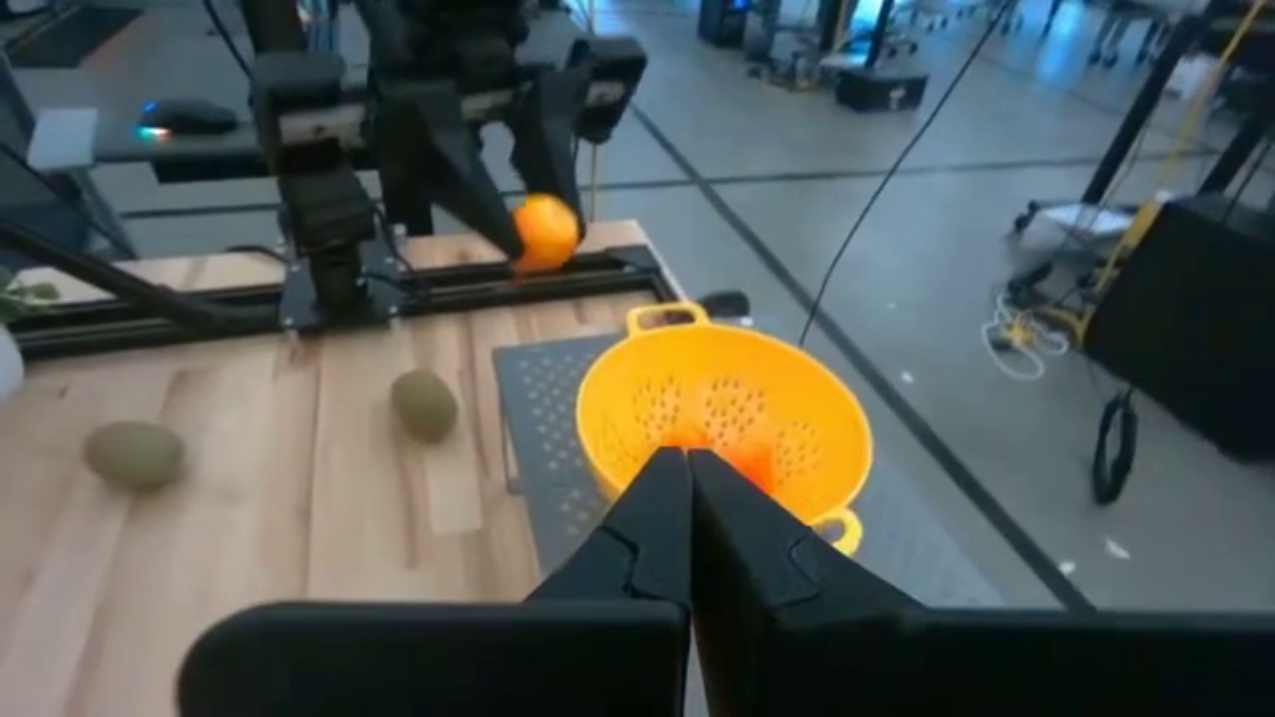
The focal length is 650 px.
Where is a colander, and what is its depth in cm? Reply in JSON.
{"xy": [706, 379], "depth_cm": 40.5}
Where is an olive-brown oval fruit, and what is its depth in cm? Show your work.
Pixel: (423, 399)
Edge pixels: (397, 378), (450, 431)
Size in the image = √((450 - 397)² + (431 - 378)²) = 75 px
Actual size ≈ 6.8 cm
Depth = focal length × actual size / size in the image = 650 × 6.8 / 75 = 58.9 cm
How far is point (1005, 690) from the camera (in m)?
0.035
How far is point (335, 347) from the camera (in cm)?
69.5
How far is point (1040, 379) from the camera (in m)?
2.155
